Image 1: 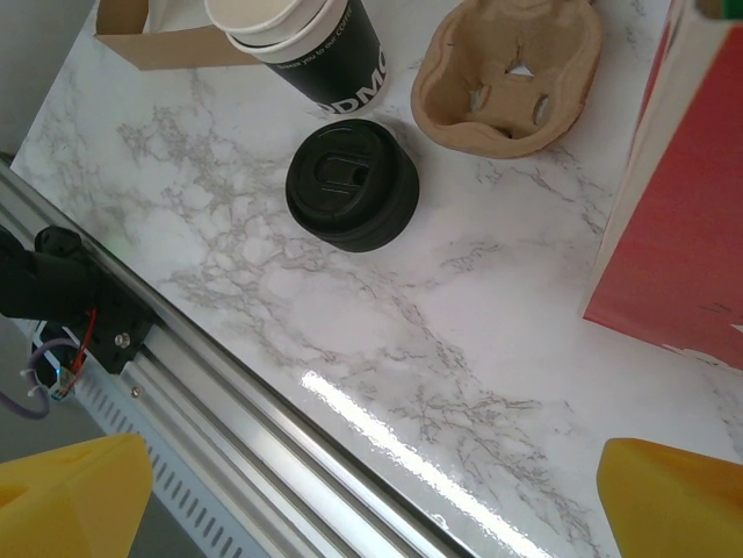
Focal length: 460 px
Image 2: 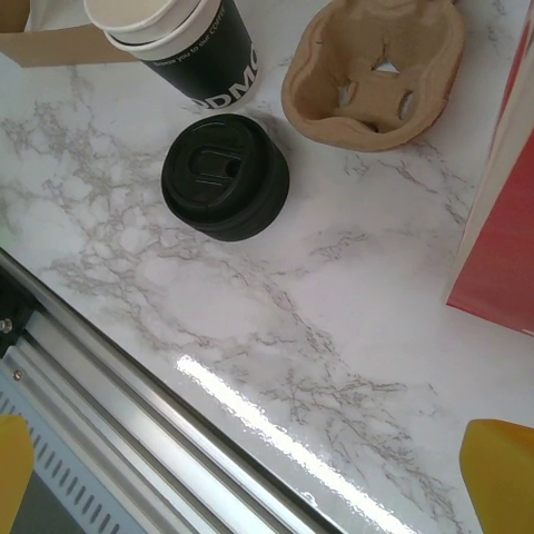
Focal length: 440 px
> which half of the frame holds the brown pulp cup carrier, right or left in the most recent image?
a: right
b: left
a
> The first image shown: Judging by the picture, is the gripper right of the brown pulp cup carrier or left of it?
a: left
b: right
a
